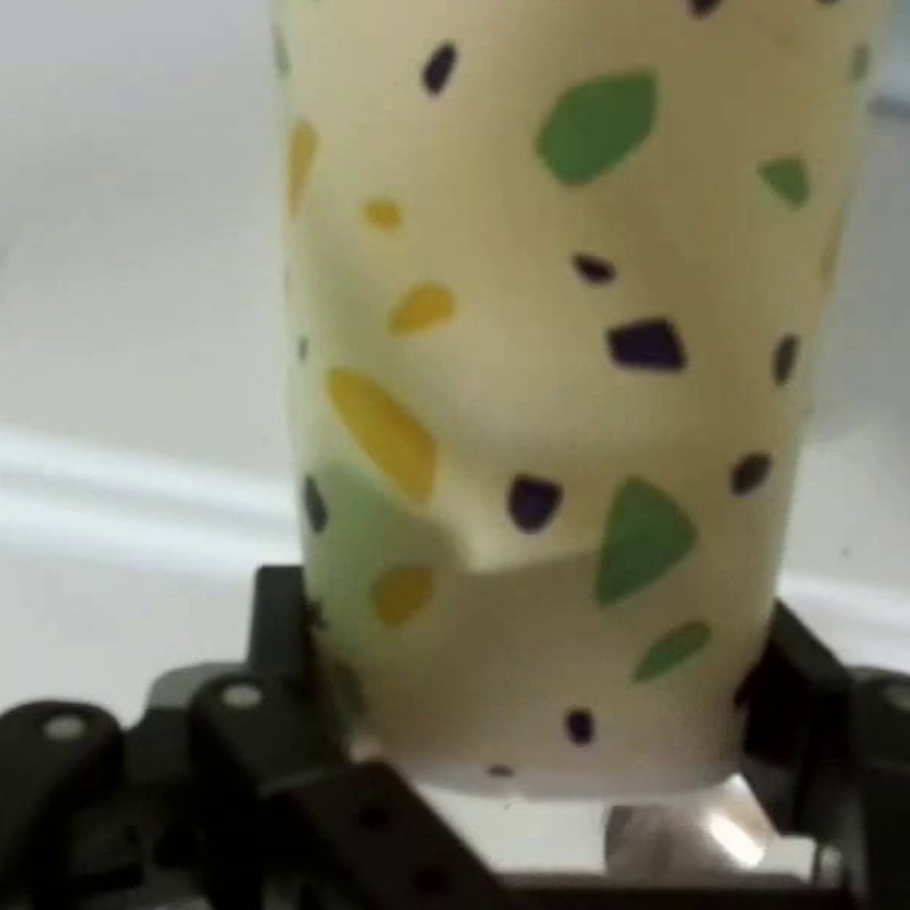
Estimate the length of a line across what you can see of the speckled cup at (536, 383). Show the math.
Real size ≈ 6.3 cm
Opposite edges: (292, 383), (812, 383)
Size in pixels = 812 - 292 = 520 px
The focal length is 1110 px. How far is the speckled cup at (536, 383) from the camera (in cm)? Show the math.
Depth = focal length × real size / size in pixels = 1110 × 6.3 / 520 = 13.4 cm
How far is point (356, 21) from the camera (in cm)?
12.2
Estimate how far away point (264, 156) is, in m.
0.231
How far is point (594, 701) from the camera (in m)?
0.140
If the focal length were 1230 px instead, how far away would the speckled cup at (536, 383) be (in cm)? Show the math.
Depth = focal length × real size / size in pixels = 1230 × 6.3 / 520 = 14.9 cm
